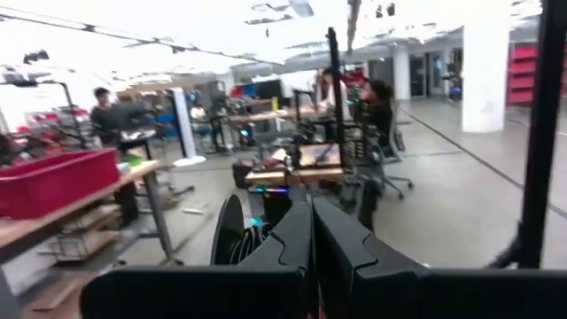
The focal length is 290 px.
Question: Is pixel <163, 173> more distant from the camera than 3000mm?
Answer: Yes

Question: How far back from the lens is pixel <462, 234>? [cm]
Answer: Maybe 245.2cm.

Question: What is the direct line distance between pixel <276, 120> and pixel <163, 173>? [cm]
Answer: Just about 242.0cm.

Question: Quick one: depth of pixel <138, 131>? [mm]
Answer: 4005mm.

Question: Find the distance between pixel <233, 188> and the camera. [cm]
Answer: 442.1cm, roughly.

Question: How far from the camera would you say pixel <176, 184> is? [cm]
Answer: The camera is 491.9cm from pixel <176, 184>.

